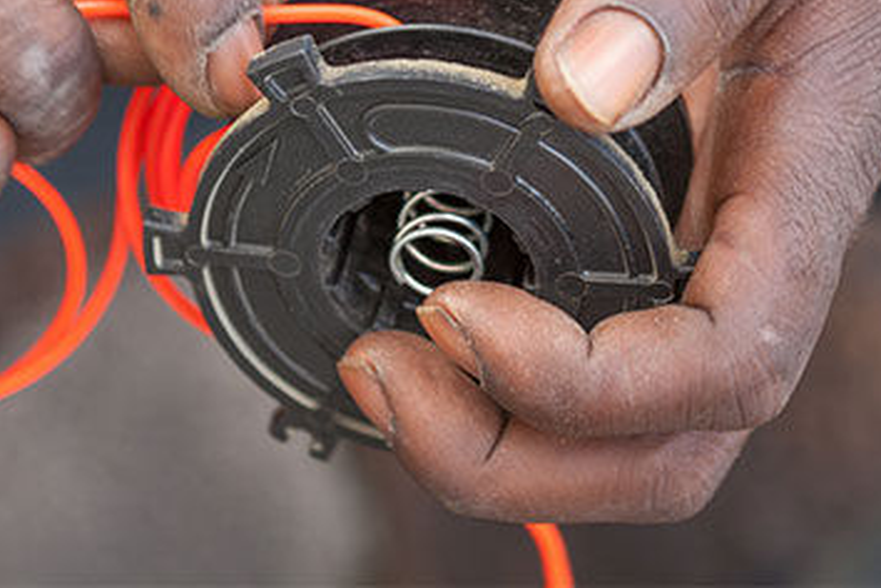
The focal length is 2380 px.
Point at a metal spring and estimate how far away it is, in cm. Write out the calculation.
Pixel: (439, 242)
Opposite edges: (389, 270), (486, 213)
Size in pixels = √((486 − 389)² + (270 − 213)²) = 113 px
Real size ≈ 1.7 cm
Depth = focal length × real size ÷ size in pixels = 2380 × 1.7 ÷ 113 = 35.8 cm
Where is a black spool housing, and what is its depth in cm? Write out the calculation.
Pixel: (396, 145)
Opposite edges: (153, 270), (675, 105)
Size in pixels = √((675 − 153)² + (270 − 105)²) = 547 px
Real size ≈ 7.7 cm
Depth = focal length × real size ÷ size in pixels = 2380 × 7.7 ÷ 547 = 33.5 cm
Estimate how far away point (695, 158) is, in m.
0.365
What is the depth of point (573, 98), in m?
0.312
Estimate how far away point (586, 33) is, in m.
0.315
